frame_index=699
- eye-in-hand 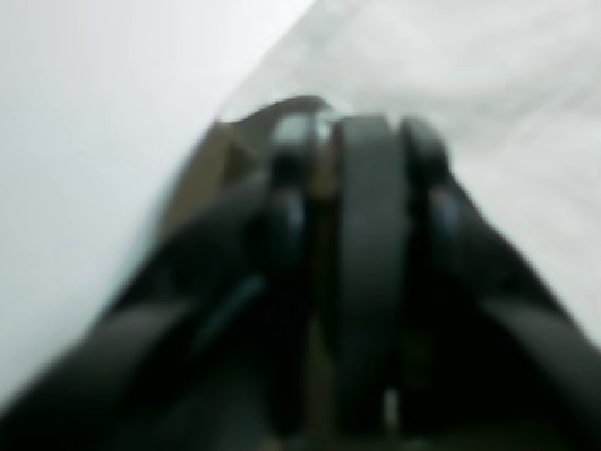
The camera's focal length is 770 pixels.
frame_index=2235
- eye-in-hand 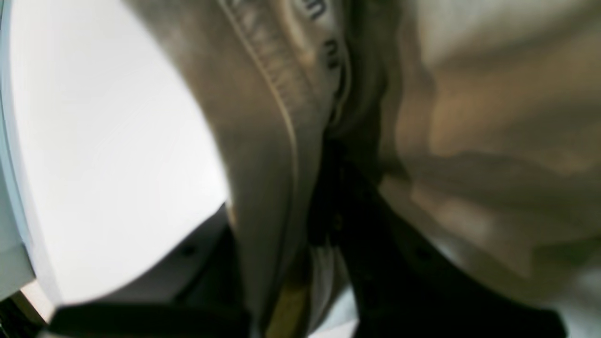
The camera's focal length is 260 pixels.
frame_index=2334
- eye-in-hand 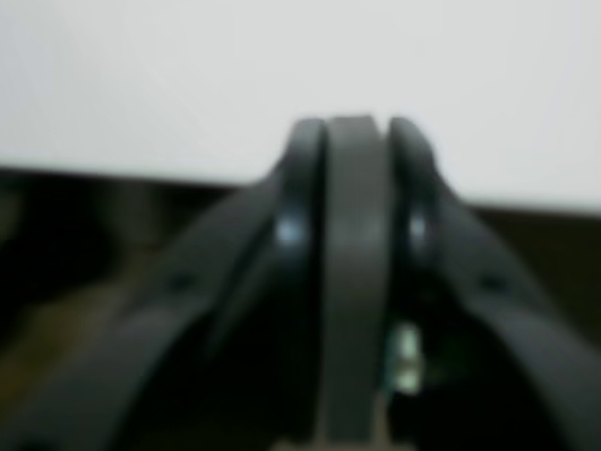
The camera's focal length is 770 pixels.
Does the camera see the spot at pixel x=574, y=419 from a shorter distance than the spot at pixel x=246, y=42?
yep
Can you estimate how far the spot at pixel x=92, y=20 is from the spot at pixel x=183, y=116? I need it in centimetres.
3 cm
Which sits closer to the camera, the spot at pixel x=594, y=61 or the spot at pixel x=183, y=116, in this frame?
the spot at pixel x=594, y=61
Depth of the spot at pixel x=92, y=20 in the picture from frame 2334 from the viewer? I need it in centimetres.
19 cm
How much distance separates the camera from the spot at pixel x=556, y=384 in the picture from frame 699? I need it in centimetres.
7 cm
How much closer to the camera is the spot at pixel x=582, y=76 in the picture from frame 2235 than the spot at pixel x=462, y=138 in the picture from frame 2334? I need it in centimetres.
8 cm
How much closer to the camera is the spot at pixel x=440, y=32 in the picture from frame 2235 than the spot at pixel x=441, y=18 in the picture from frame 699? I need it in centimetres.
12 cm
